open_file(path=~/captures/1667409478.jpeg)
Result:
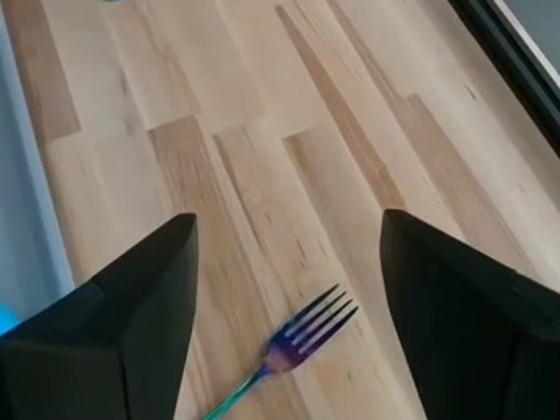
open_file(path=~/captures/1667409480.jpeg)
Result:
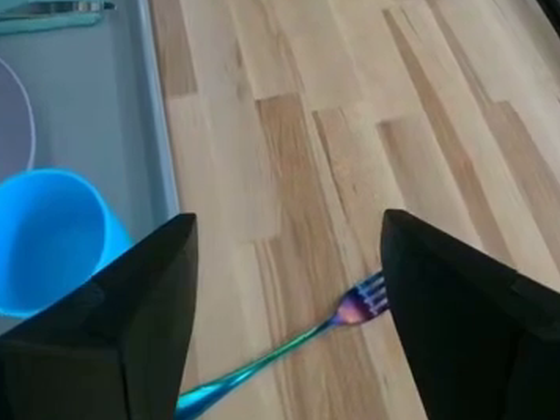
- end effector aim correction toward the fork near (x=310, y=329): Right by 1 inch, down by 7 inches.
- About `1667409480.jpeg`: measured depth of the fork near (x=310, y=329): 14 inches.
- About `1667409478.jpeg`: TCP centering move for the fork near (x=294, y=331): Right by 1 inch, down by 7 inches.
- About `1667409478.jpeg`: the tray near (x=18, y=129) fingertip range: 12 inches.
